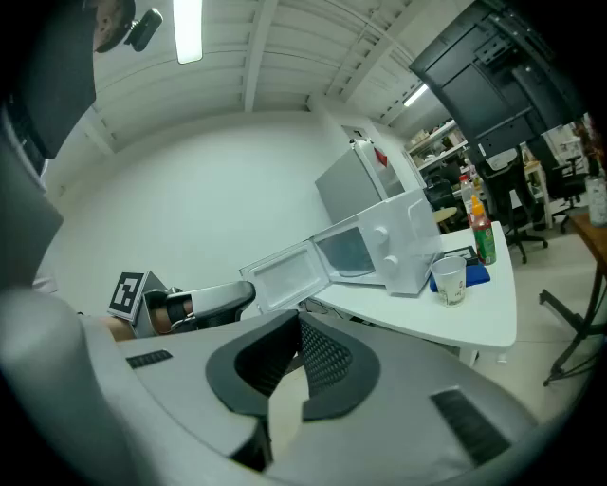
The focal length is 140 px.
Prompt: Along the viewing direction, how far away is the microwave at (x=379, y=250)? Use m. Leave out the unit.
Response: 0.34

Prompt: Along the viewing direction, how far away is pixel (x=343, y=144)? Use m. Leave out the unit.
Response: 1.57

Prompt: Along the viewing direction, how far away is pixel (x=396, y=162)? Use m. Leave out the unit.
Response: 2.37

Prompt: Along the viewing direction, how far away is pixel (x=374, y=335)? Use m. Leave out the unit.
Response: 0.07

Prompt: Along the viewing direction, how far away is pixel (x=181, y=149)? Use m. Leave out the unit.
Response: 1.06

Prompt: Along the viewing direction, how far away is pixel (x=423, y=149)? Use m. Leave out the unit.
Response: 2.30

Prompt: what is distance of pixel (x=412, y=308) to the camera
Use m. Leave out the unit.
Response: 0.26

